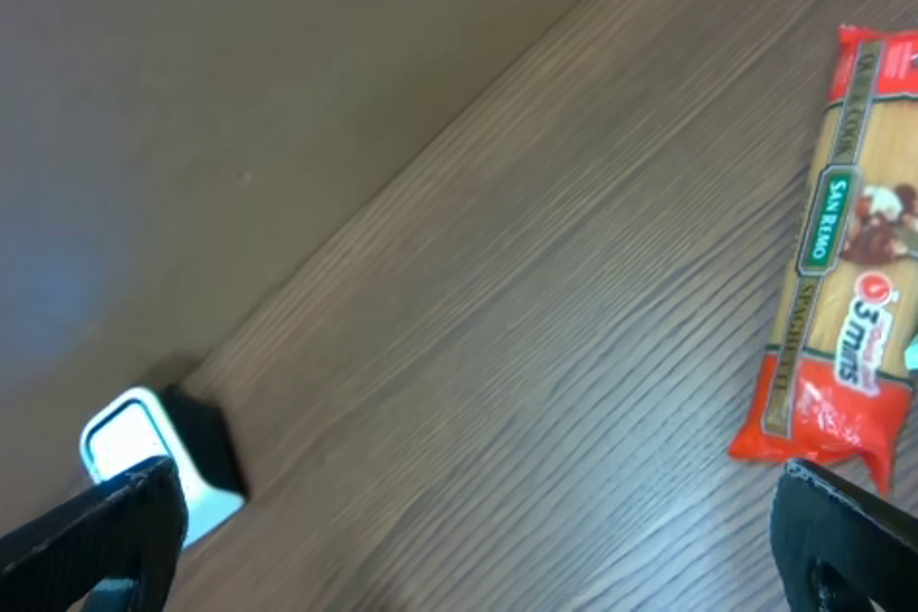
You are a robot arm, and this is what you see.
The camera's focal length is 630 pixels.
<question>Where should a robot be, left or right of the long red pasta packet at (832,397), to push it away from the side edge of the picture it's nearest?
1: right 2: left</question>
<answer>1</answer>
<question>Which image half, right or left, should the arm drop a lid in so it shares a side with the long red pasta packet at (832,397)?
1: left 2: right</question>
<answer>2</answer>
